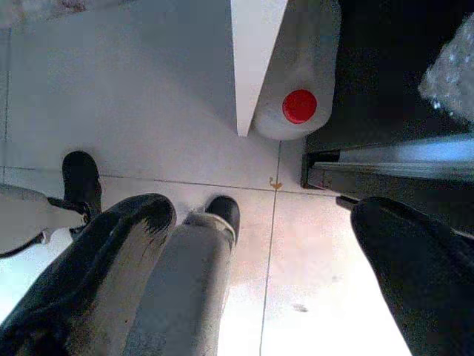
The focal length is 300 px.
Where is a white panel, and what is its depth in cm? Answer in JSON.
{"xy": [256, 52], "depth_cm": 16.3}
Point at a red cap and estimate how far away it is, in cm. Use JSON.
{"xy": [300, 107], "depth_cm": 40.6}
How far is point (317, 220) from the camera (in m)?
0.620
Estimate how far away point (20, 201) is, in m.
0.360
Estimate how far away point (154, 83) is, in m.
0.602
